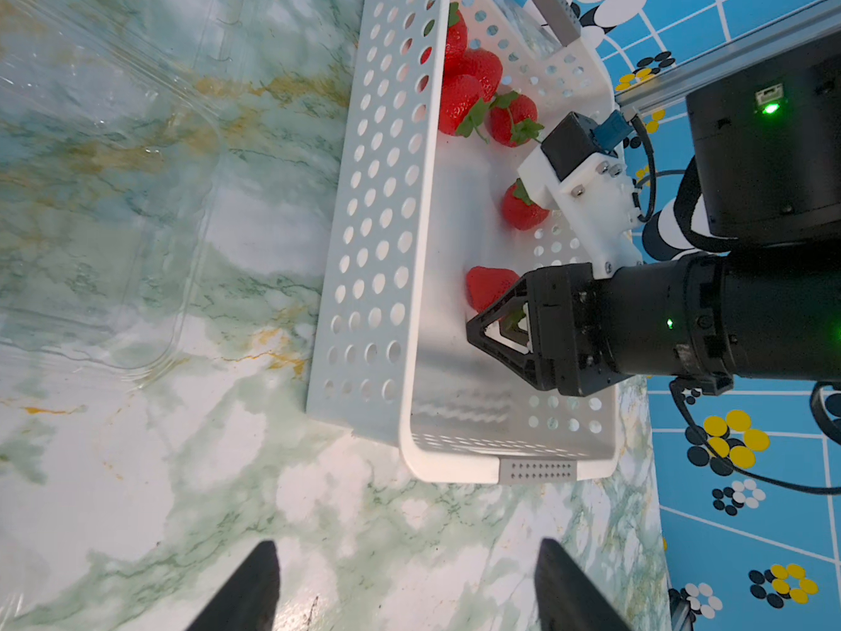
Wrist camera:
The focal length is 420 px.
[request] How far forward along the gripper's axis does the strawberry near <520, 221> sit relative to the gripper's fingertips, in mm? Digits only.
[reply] 281
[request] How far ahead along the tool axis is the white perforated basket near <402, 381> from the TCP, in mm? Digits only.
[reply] 70
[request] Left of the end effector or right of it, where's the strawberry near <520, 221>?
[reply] right
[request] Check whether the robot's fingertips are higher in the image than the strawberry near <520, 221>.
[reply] no
